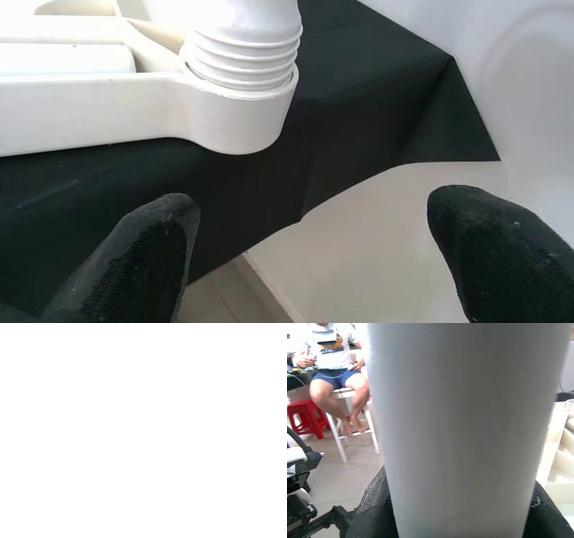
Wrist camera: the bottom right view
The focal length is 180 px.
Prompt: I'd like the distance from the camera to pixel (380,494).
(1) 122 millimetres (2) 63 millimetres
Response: (2)

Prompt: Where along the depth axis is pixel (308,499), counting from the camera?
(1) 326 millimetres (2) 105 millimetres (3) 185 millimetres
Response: (3)

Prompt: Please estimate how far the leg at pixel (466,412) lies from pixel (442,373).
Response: 11 millimetres

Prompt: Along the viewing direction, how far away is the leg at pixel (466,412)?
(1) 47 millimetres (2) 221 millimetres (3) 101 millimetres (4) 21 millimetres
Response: (1)

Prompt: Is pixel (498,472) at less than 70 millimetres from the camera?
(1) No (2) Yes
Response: (2)

